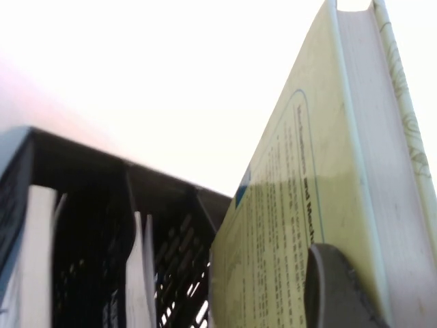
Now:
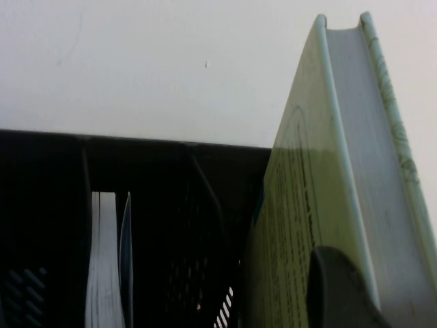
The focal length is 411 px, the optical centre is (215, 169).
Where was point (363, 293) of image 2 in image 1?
on the gripper
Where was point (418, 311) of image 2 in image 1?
on the gripper
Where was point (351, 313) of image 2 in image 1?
on the gripper
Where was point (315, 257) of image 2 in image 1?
on the gripper
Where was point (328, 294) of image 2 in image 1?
on the gripper
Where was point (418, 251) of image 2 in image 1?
on the gripper
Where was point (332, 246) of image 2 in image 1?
on the gripper
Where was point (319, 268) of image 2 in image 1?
on the gripper
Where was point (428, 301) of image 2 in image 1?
on the gripper
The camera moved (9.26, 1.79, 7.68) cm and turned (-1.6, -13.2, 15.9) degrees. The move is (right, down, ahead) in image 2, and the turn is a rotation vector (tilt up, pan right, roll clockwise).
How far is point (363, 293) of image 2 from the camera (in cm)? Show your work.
Same point in image 1: it moves with the camera, so can't triangulate
Depth: about 8.4 cm
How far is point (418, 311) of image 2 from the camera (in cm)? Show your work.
Same point in image 1: it moves with the camera, so can't triangulate
Depth: about 9.1 cm
